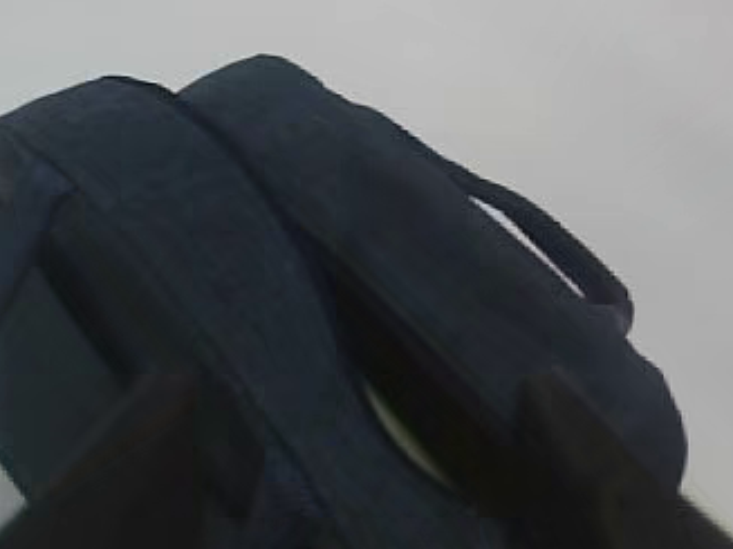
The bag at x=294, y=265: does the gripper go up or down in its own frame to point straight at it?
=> down
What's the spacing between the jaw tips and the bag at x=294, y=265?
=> 19.4 cm
